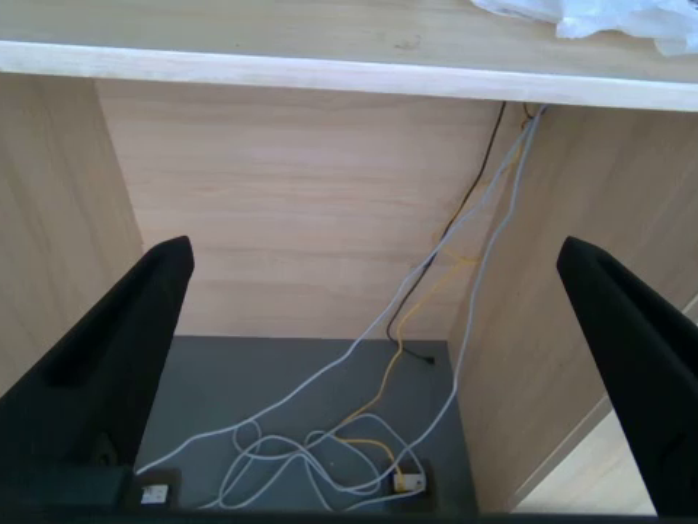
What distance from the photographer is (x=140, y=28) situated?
31.8cm

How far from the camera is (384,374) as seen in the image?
1.23 meters

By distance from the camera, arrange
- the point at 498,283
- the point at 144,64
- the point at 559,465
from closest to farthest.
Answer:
the point at 144,64, the point at 559,465, the point at 498,283

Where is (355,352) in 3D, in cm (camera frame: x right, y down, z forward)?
(2.0, 23.9, 126.6)

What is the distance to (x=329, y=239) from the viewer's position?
104.7cm

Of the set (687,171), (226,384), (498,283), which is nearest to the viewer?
(687,171)

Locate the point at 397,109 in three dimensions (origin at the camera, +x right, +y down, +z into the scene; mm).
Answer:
(85, -255, 845)

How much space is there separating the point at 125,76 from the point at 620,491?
93.5cm

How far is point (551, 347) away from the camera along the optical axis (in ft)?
2.54

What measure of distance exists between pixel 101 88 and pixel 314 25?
607 millimetres

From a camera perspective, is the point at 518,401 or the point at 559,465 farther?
the point at 518,401

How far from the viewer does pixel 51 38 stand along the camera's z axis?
11.61 inches

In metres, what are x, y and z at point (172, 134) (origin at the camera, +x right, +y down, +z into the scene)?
(-0.306, -0.219, 0.864)

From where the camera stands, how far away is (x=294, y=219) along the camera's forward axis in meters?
1.00

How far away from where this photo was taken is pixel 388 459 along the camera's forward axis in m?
1.10

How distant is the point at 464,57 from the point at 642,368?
26.7cm

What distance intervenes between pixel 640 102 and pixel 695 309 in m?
0.29

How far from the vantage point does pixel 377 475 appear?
1.07 meters

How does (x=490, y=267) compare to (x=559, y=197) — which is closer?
(x=559, y=197)

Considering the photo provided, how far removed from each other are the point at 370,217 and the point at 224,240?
0.31 m

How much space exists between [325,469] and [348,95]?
778 mm

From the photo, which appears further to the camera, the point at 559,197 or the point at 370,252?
the point at 370,252

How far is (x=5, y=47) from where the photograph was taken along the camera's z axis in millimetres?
287
